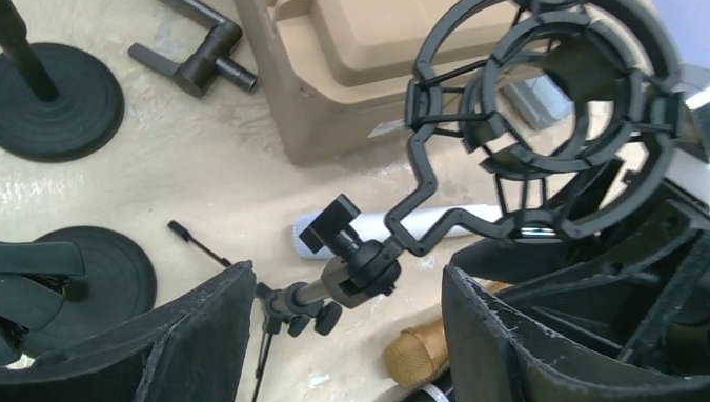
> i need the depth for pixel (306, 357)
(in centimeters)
41.6 cm
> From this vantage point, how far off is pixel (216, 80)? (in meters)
0.458 m
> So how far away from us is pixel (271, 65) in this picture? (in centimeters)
40.4 cm
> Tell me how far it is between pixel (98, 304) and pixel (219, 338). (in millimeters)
305 mm
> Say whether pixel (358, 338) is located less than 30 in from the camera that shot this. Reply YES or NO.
YES
